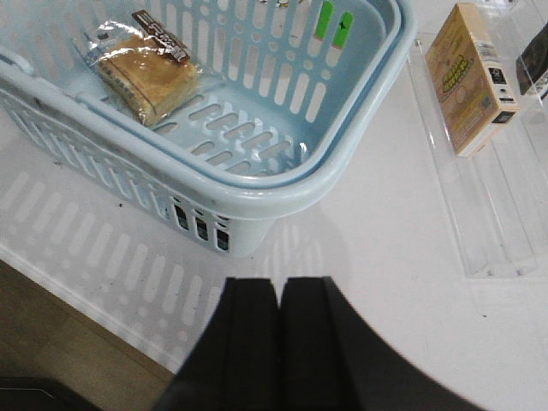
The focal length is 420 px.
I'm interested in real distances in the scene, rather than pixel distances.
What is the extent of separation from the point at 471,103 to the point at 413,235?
0.508ft

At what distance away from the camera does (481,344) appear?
385mm

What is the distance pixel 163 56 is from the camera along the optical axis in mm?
411

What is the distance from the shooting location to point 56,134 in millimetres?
334

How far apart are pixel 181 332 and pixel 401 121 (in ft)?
1.105

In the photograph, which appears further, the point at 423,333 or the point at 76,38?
the point at 76,38

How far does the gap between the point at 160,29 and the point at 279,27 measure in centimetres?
12.0

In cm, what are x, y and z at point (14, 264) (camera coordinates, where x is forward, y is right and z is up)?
(36.0, -21.7, -5.8)

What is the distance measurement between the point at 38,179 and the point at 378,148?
34.9 cm

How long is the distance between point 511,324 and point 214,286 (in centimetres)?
27.9

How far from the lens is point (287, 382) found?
7.5cm

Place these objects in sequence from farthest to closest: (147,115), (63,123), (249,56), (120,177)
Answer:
(249,56)
(147,115)
(120,177)
(63,123)

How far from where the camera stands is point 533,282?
42.3cm

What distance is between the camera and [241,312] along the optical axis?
0.316 feet

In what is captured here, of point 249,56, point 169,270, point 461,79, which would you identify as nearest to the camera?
point 169,270

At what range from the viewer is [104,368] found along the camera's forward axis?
100.5cm

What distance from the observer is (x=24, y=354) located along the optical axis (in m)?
0.995

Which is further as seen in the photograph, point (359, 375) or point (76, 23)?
point (76, 23)

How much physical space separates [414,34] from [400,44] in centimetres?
2.0

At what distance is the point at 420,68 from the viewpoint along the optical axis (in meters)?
0.539

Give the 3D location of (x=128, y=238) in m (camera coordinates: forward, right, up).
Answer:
(0.384, -0.130, -0.039)

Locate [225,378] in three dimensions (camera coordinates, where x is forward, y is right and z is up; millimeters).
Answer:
(74, -8, -32)

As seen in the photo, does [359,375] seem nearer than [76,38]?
Yes
